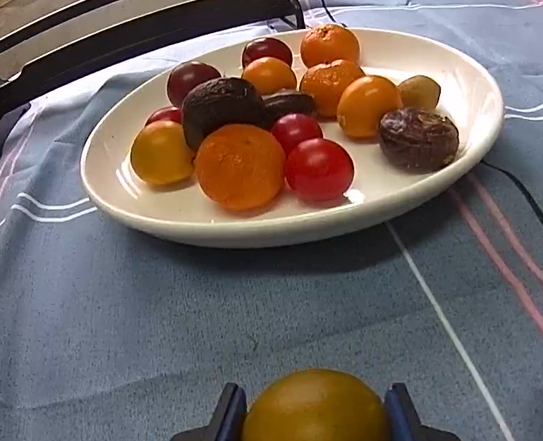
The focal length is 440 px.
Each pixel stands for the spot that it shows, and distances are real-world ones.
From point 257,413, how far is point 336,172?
124mm

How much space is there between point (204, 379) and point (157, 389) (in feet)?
0.064

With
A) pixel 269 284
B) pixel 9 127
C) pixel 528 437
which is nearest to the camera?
pixel 528 437

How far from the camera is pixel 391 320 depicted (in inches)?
6.33

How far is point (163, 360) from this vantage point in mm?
164

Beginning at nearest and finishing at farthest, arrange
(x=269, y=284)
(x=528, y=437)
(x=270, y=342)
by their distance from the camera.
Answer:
(x=528, y=437) → (x=270, y=342) → (x=269, y=284)

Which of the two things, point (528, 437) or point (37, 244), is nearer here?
point (528, 437)

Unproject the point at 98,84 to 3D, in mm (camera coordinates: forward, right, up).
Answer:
(443, -194, 156)

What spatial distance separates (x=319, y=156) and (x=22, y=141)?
0.331m

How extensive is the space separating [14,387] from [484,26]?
1.750 feet

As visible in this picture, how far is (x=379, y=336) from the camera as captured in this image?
157 millimetres

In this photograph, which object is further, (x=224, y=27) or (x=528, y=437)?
(x=224, y=27)

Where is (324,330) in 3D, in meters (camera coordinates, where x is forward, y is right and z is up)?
(0.163, 0.020, -0.042)

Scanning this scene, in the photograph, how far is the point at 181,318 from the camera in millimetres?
178

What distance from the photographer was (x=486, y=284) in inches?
6.49

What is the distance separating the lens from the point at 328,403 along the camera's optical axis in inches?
3.75

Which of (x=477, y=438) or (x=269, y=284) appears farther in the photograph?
(x=269, y=284)

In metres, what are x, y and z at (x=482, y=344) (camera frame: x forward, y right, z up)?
(0.145, 0.080, -0.045)

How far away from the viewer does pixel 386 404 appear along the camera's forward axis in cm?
10.5

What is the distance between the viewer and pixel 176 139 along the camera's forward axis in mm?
232

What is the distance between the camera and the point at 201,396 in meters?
0.150

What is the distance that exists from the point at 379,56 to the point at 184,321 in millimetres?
257

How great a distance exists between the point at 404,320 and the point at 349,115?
124 millimetres
